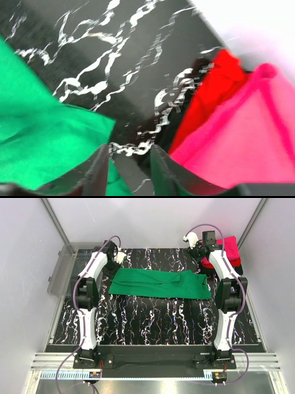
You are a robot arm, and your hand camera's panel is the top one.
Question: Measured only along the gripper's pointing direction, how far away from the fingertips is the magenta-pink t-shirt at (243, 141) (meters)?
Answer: 0.043 m

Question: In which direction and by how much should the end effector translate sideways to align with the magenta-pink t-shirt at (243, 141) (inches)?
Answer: 4.8 in right

